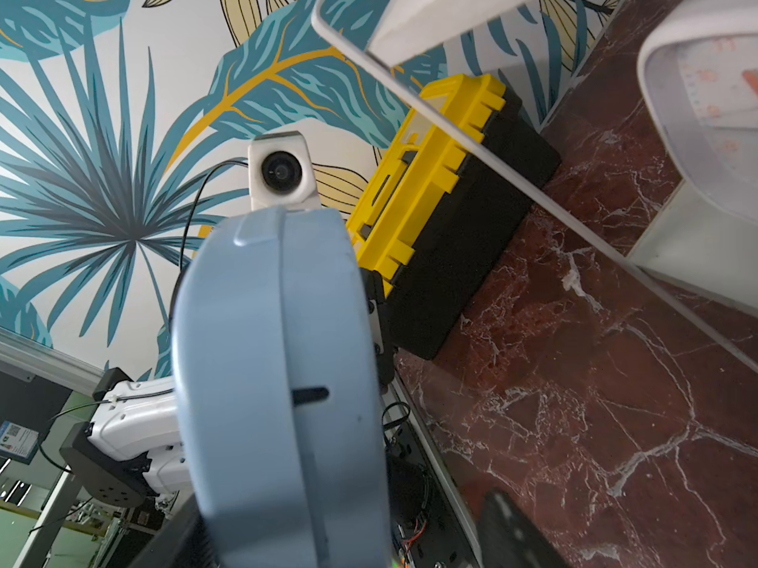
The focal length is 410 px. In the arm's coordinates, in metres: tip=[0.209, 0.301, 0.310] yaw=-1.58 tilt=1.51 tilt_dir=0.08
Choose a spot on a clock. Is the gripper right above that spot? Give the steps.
Clock: at (275, 392)
Spot straight below the gripper: (346, 510)
Error right in the picture: about 0.022 m (measured parallel to the ground, though from here the point appears left of the landing spot)
Error up in the picture: about 0.000 m
Picture right, in the arm's axes = (cos(yaw), sin(yaw)) = (cos(-1.58), sin(-1.58)) = (-0.009, -1.000)
Picture up, in the arm's axes = (-sin(yaw), cos(yaw)) = (1.000, -0.009)
Move = error right * picture right + error up * picture up = 0.022 * (-0.009, -1.000) + 0.000 * (1.000, -0.009) = (0.000, -0.022) m
Goal = tip + move = (0.209, 0.301) + (0.000, -0.022) = (0.209, 0.279) m
Distance to move = sqrt(0.000^2 + (-0.022)^2) = 0.022 m
Lined up (within 0.02 m)? 0.022 >= 0.02, so no
